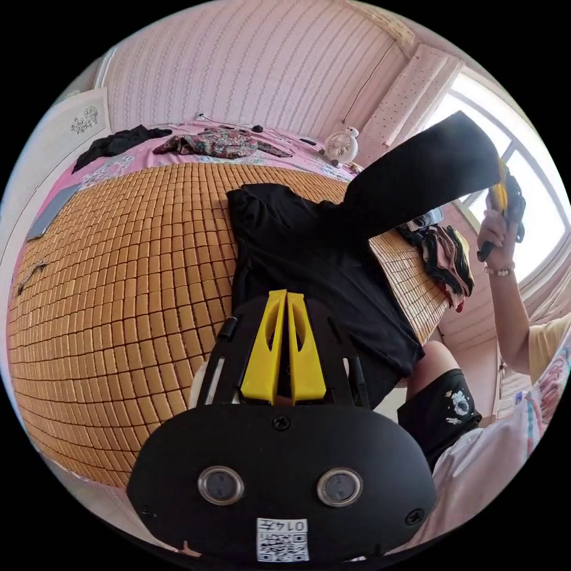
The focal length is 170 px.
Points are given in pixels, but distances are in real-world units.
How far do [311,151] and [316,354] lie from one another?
1.39 metres

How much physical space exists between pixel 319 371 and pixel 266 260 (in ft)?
0.93

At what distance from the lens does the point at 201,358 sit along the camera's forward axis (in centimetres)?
21.8

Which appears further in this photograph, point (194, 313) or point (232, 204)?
point (232, 204)

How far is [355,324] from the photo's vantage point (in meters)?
0.34

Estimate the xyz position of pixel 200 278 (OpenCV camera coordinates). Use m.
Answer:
(-0.156, -0.023, 0.279)

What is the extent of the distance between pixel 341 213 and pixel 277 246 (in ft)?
0.87

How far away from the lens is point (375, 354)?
12.36 inches

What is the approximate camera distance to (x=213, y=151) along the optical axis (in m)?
0.52

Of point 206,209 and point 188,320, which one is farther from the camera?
point 206,209

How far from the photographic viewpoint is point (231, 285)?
291mm

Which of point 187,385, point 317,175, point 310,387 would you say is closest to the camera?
point 310,387

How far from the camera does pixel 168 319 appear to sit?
22.3cm

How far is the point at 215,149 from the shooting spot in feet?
1.71

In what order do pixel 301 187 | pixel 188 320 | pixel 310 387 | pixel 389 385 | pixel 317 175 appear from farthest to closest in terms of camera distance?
pixel 317 175
pixel 301 187
pixel 389 385
pixel 188 320
pixel 310 387

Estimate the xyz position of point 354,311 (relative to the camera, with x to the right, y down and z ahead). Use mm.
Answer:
(150, 46, 352)

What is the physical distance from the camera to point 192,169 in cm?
43.8

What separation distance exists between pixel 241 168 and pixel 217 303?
0.58 metres

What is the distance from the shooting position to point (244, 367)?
6.9cm

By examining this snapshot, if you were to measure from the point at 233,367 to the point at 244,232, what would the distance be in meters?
0.33

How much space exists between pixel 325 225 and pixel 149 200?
1.694 ft

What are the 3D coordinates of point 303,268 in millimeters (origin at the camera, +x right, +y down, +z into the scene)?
(37, -49, 359)

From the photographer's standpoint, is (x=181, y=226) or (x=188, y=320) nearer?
(x=188, y=320)
